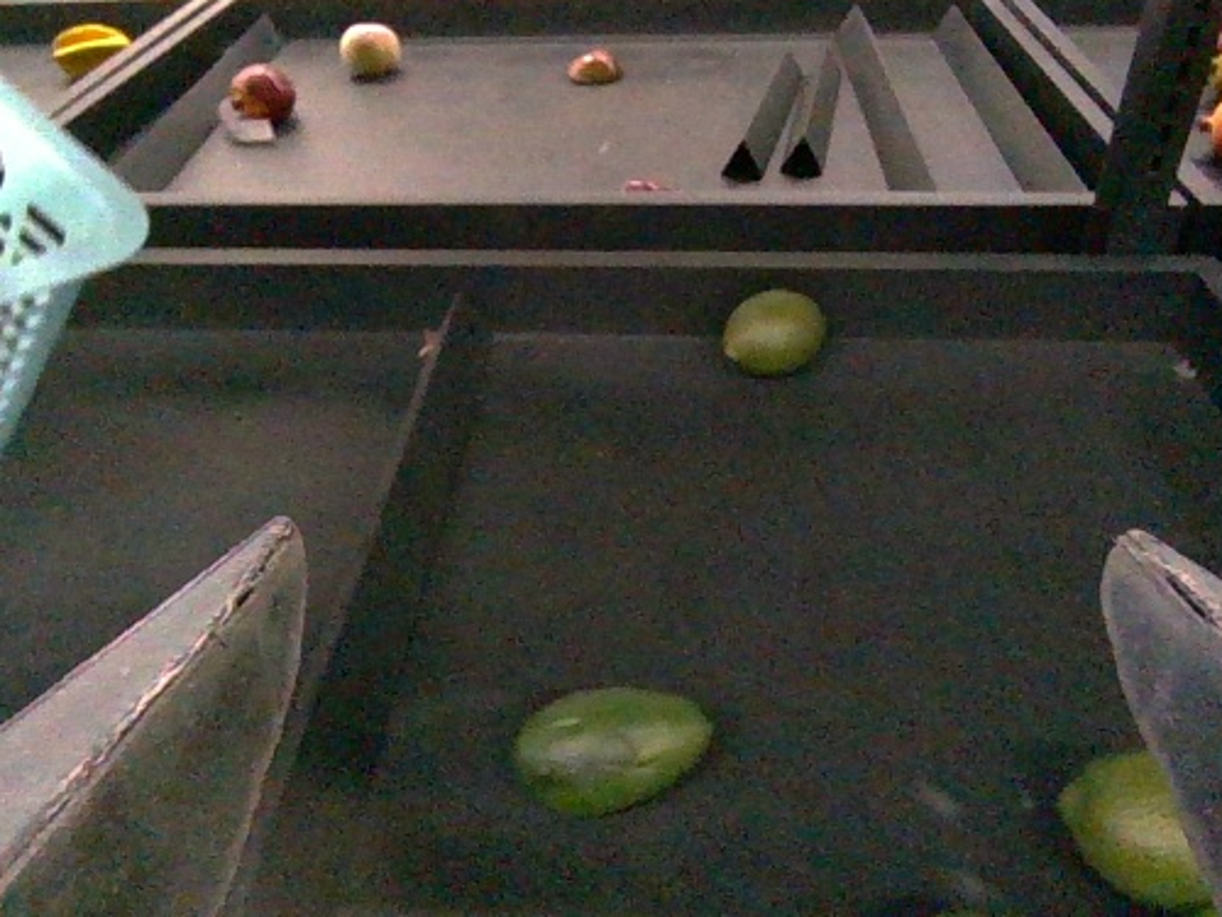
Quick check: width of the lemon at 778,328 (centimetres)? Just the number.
8.0

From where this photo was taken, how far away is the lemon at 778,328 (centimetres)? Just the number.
77.9

